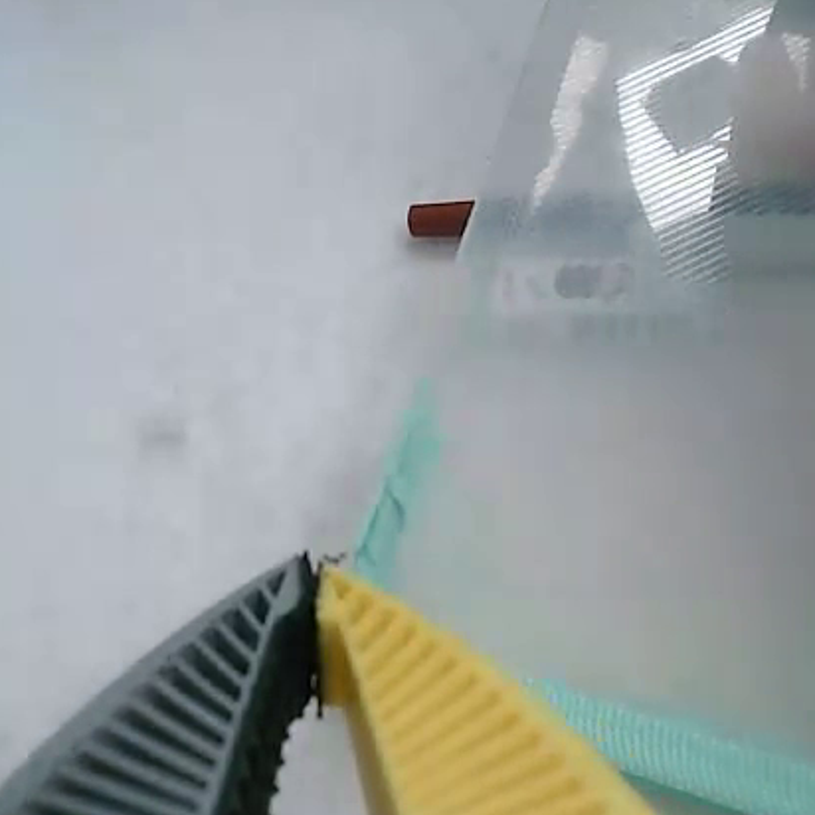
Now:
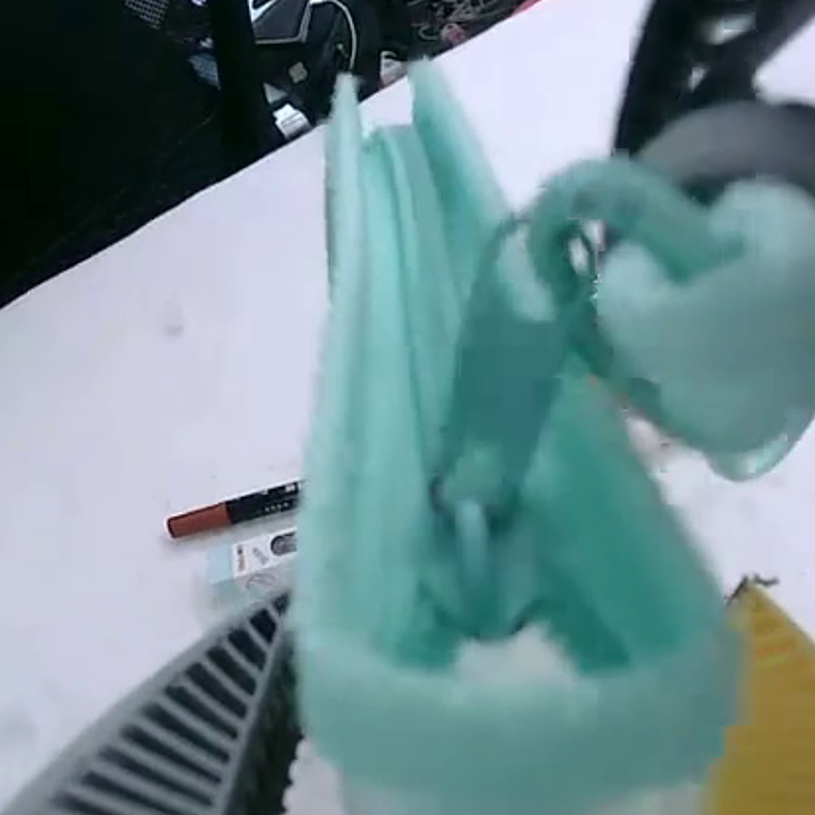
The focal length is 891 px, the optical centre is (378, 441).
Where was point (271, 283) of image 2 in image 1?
out of view
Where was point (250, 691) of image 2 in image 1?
on the gripper
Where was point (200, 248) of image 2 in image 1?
out of view
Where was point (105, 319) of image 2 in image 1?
out of view
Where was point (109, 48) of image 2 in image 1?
out of view
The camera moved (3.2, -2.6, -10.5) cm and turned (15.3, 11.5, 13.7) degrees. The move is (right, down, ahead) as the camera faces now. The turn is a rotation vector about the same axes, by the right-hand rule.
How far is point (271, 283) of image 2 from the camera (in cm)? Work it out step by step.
Same point in image 1: out of view, so can't triangulate
Estimated depth ≈ 48.2 cm
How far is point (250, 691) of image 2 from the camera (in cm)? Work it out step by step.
Same point in image 1: it moves with the camera, so can't triangulate
Estimated depth ≈ 10.6 cm
